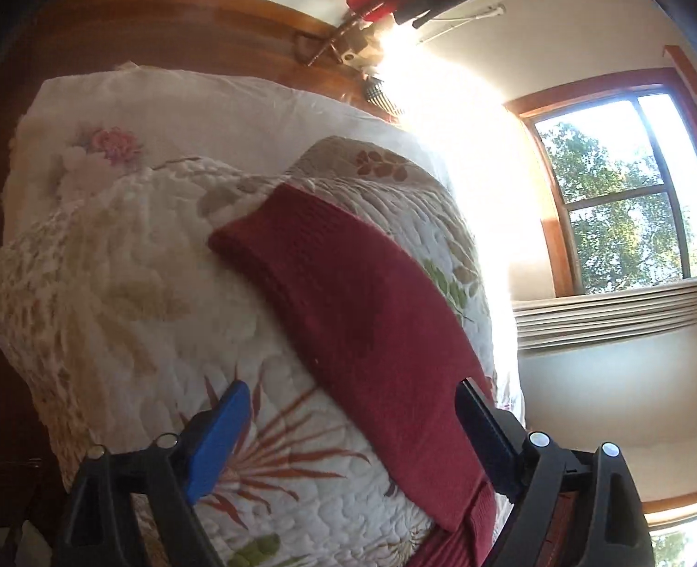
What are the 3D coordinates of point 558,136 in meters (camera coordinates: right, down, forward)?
(1.459, -1.073, 1.388)

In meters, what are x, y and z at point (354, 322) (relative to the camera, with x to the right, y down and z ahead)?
(0.003, 0.019, 0.138)

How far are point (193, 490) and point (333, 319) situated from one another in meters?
0.095

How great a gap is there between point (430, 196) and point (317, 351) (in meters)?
0.186

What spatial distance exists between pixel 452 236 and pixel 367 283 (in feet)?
0.445

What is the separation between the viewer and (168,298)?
9.9 cm

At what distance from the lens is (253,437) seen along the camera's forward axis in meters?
0.105

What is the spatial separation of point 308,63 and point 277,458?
2.014 metres

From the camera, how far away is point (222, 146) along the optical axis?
34.4 cm

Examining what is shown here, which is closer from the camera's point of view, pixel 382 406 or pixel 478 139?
pixel 382 406

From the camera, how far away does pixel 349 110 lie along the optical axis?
588 mm

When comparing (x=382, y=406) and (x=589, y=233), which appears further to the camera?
(x=589, y=233)

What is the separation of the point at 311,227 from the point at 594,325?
187.9cm

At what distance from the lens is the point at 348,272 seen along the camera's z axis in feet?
0.461

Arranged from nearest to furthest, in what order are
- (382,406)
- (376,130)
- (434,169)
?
(382,406)
(376,130)
(434,169)

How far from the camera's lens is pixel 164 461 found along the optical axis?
5.1cm

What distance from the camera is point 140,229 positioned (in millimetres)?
100

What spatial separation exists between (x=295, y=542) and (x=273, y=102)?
590 millimetres

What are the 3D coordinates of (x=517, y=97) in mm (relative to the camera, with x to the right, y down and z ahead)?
(1147, -1310, 1383)

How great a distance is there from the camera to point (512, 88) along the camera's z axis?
138.3 cm

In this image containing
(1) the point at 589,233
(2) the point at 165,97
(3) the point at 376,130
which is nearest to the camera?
(2) the point at 165,97

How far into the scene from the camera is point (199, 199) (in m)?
0.118

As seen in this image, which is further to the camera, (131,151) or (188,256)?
(131,151)
